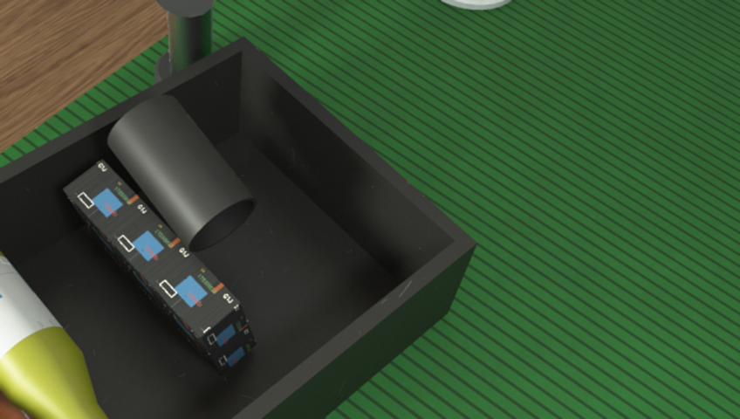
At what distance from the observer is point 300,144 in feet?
2.85

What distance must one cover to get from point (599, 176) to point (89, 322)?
541 millimetres

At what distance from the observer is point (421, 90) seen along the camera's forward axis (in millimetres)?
1025

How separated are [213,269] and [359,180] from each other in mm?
160

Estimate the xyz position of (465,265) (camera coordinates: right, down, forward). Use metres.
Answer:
(0.082, 0.048, 0.789)

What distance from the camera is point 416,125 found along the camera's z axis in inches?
39.12

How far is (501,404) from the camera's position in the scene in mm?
815

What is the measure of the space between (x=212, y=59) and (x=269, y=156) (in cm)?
12.7

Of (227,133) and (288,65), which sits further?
(288,65)

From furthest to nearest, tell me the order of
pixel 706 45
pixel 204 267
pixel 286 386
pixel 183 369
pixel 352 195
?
1. pixel 706 45
2. pixel 352 195
3. pixel 183 369
4. pixel 204 267
5. pixel 286 386

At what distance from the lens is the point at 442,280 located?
2.512 feet

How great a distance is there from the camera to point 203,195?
705 millimetres

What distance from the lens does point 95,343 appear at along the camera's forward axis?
79.3cm

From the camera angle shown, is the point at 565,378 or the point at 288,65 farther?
the point at 288,65

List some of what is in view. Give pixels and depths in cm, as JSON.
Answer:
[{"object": "mug", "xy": [181, 172], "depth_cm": 71.0}]

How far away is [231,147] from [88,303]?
219 millimetres

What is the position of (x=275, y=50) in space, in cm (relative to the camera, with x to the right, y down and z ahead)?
(-10.6, -17.8, 103.0)

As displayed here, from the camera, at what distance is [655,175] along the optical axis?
3.280 feet
